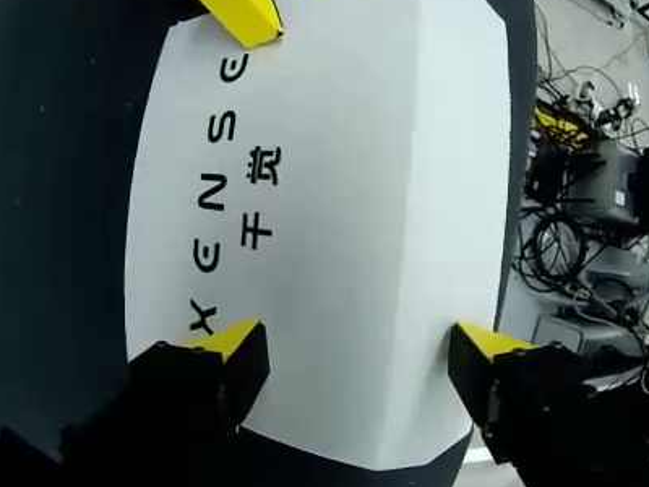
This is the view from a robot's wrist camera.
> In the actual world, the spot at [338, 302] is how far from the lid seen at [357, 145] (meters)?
0.051 m
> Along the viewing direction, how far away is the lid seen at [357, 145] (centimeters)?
10.5 cm
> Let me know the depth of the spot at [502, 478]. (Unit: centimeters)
108.1 cm
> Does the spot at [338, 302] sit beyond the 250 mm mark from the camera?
no
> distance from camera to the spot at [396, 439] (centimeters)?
10.5 cm
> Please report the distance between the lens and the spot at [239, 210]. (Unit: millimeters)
124 mm
